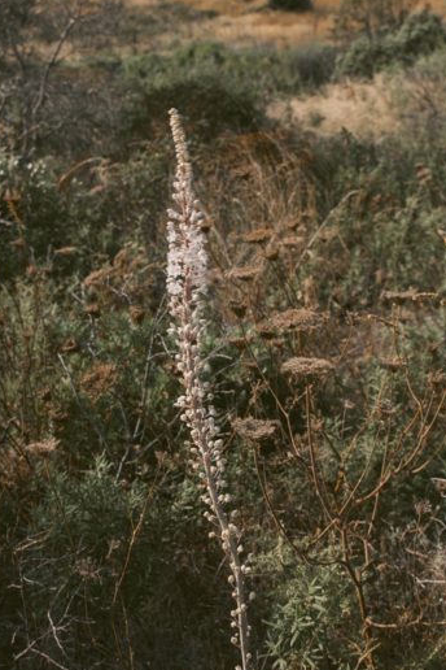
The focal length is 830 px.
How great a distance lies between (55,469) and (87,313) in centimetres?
97

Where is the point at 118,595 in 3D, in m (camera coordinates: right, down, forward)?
(-0.38, 0.95, 2.99)

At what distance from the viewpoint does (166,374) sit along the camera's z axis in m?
3.99

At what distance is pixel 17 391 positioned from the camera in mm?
3994

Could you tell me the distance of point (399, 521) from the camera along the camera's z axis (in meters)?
3.46

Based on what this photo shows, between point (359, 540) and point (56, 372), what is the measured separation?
1.81 m

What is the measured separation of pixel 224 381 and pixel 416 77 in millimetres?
7903

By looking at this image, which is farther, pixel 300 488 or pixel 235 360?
pixel 235 360

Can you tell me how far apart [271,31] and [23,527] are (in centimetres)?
2229

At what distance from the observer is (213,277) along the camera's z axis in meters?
4.88

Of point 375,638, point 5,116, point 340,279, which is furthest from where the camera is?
point 5,116

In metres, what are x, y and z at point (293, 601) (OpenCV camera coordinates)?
(0.23, 0.89, 2.74)

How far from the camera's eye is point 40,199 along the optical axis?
21.7ft

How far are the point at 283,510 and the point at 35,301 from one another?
74.7 inches

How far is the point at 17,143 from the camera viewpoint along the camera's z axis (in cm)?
886

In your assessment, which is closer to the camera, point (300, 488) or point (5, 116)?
point (300, 488)

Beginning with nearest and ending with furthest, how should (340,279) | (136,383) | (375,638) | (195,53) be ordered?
(375,638), (136,383), (340,279), (195,53)

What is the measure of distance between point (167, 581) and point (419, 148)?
606 cm

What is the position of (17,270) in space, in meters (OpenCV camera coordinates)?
(-1.51, -0.47, 6.00)

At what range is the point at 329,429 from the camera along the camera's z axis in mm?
3871

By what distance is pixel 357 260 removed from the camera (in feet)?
18.8

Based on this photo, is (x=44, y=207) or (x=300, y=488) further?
(x=44, y=207)

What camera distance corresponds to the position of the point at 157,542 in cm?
319
